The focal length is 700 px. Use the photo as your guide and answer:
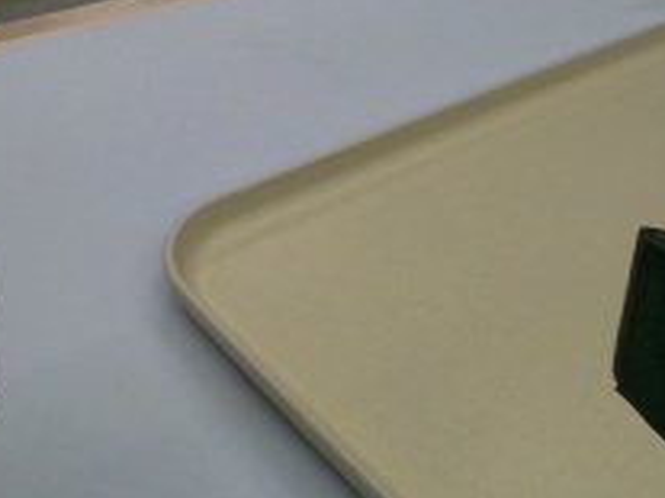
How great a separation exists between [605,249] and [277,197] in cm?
11.0

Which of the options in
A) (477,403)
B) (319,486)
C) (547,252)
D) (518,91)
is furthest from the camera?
(518,91)

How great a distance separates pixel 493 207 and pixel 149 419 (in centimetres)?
14.6

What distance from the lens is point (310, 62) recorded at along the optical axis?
364mm

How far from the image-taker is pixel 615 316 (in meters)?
0.218

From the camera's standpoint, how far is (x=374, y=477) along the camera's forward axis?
15.7cm

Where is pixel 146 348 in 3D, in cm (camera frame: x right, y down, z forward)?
(-5.4, 2.9, 19.6)

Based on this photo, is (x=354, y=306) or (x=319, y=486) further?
(x=354, y=306)

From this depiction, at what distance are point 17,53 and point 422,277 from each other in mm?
275

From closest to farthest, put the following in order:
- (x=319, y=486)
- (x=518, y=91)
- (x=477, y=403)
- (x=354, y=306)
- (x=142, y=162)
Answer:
(x=319, y=486), (x=477, y=403), (x=354, y=306), (x=142, y=162), (x=518, y=91)

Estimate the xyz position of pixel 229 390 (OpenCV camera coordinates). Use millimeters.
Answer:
(-28, 38, 185)

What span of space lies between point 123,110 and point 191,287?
0.449 ft

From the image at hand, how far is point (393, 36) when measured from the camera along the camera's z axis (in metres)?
0.398

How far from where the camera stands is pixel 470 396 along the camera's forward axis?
0.190 m

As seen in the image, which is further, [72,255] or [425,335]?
[72,255]

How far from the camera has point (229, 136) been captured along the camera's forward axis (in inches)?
11.71

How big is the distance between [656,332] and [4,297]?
0.599ft

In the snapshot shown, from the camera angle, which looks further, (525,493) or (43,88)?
(43,88)

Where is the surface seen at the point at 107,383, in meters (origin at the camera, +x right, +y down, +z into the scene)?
(-0.061, 0.037, 0.184)

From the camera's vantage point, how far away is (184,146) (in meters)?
0.289

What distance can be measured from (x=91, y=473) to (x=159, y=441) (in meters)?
0.018

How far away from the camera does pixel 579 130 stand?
12.24 inches

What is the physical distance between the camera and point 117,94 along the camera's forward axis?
32.6 cm
